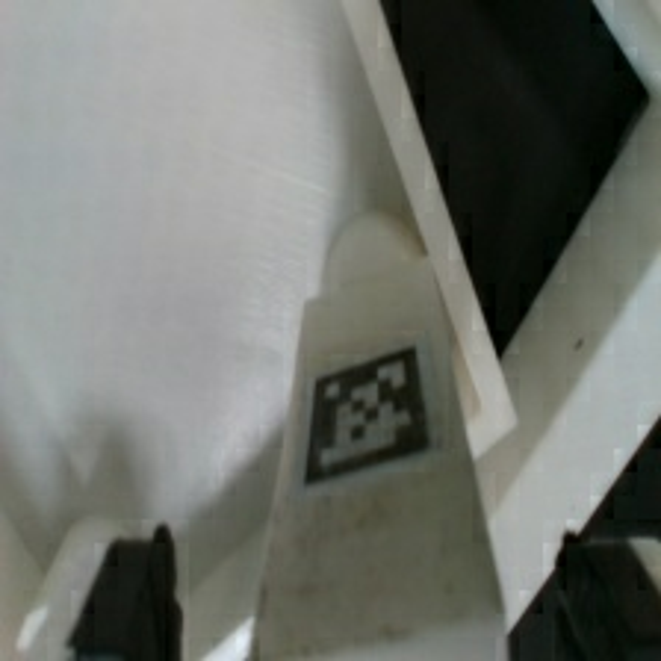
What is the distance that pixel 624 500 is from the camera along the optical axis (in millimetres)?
154

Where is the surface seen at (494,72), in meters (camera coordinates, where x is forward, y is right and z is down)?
(0.122, 0.042, -0.037)

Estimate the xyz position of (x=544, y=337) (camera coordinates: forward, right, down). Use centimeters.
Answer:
(13.0, 5.8, 0.2)

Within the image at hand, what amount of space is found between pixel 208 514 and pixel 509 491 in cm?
9.8

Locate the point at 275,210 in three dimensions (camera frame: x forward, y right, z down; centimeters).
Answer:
(13.4, -1.7, -1.8)

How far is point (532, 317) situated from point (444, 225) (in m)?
0.03

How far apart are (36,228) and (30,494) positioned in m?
0.06

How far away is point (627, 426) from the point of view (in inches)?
4.67

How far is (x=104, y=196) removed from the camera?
0.14 meters

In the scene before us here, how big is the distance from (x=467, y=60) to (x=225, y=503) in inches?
4.29

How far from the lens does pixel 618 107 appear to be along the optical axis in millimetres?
123

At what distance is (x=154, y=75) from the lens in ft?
0.42

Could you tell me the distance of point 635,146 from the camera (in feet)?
0.40

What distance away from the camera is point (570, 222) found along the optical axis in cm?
13.1

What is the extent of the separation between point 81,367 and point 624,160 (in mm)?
163

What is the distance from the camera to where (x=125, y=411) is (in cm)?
15.2

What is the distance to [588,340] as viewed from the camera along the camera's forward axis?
4.64 inches
